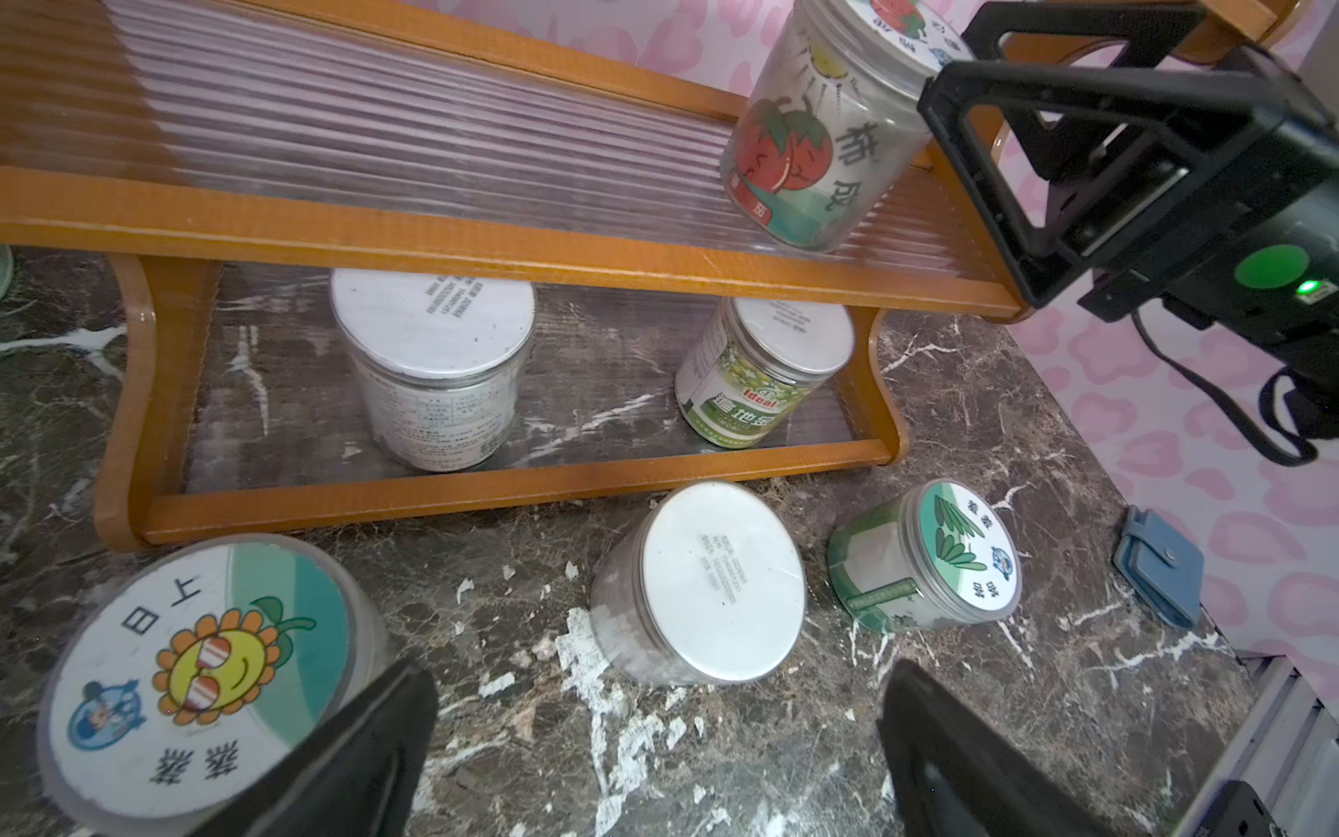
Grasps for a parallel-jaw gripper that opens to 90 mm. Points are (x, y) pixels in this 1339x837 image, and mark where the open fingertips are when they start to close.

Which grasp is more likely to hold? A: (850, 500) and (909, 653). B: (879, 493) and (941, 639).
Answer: B

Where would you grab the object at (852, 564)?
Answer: [[900, 490], [962, 631]]

